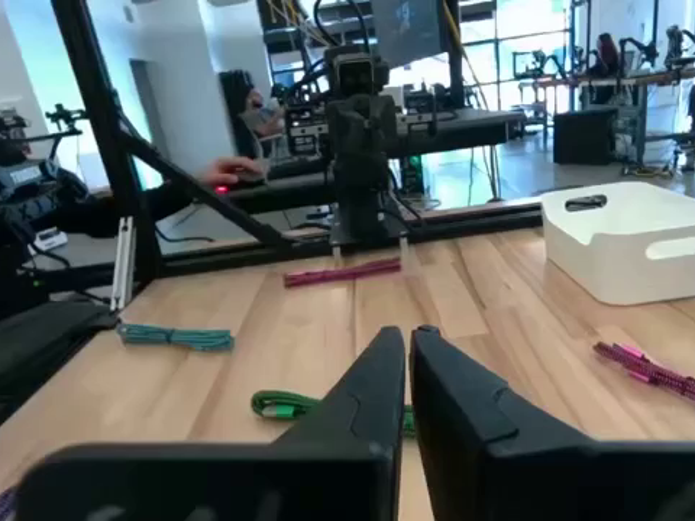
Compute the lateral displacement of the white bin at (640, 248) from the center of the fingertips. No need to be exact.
26 centimeters right
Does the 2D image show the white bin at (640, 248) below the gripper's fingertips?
no
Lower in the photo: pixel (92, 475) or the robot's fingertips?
pixel (92, 475)
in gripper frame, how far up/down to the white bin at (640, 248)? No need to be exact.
9 centimeters down
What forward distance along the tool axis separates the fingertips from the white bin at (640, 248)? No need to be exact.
34 centimeters
